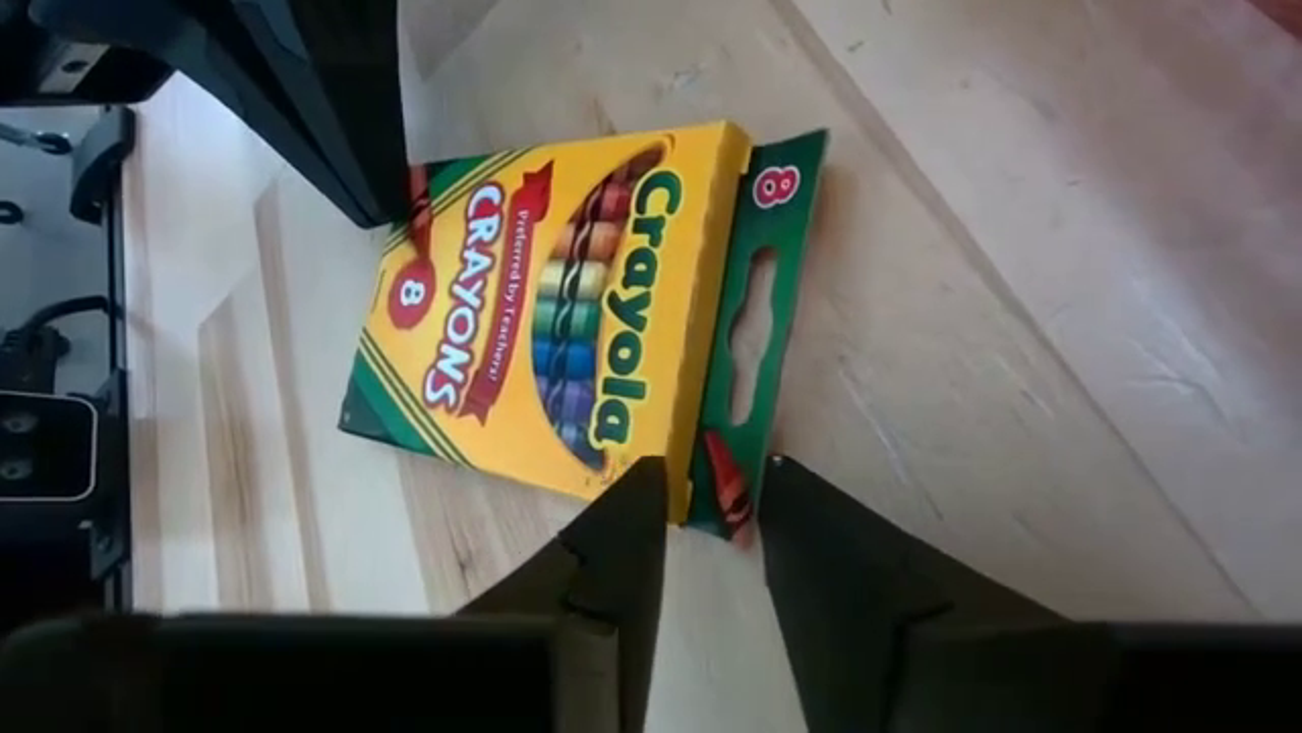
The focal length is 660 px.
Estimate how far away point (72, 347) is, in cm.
27.3
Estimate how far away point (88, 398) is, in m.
0.253
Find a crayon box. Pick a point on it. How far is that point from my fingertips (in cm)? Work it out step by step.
Where the fingertips would meet: at (714, 484), depth ≈ 10.9 cm
Crayon box: at (531, 365), depth ≈ 13.2 cm
Ahead = object depth - fingertip depth = 13.2 - 10.9 = 2.3 cm
Right of the fingertips ≈ -3.4 cm
Down from the fingertips ≈ -2.0 cm
Distance = √(ahead² + right² + down²) = √(2.3² + (-3.4)² + (-2.0)²) = 4.6 cm
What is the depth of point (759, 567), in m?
0.104
